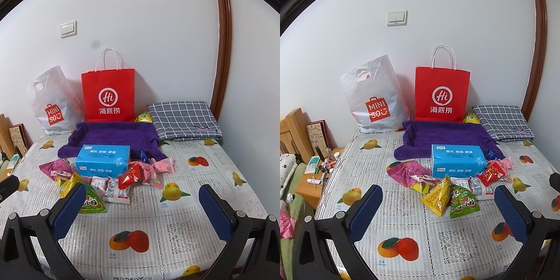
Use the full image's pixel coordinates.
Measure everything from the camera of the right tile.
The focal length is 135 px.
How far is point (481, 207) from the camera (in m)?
0.302
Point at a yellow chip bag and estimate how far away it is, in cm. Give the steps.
Location: (438, 195)
Edges: (427, 208), (452, 185)
Size in the image = √((452 − 427)² + (208 − 185)²) = 34 px
True size ≈ 7.8 cm
Depth = focal length × true size ÷ size in the image = 135 × 7.8 ÷ 34 = 31.0 cm
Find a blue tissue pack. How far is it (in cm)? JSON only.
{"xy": [455, 161], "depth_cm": 35.8}
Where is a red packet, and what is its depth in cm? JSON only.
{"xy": [491, 173], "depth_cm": 34.4}
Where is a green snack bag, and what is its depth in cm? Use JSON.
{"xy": [462, 201], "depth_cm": 27.5}
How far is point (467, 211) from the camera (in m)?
0.284
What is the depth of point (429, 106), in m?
0.556
